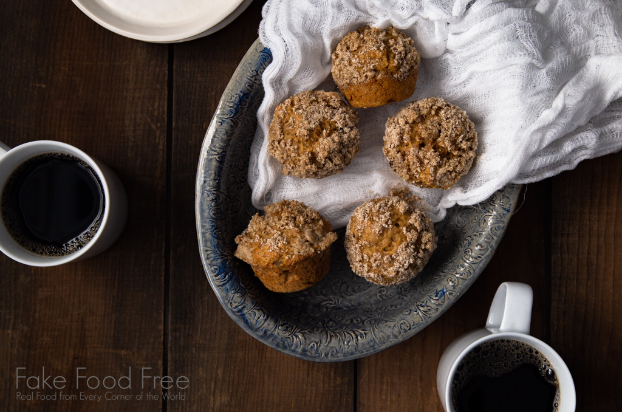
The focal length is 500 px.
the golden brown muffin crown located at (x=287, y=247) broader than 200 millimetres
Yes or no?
No
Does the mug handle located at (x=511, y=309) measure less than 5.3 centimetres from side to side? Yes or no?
Yes
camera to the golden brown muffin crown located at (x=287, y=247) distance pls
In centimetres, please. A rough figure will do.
34 centimetres
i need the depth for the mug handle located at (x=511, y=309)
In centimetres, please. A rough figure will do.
36 centimetres
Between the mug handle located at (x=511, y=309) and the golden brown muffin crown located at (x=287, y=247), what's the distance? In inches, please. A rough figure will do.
7 inches
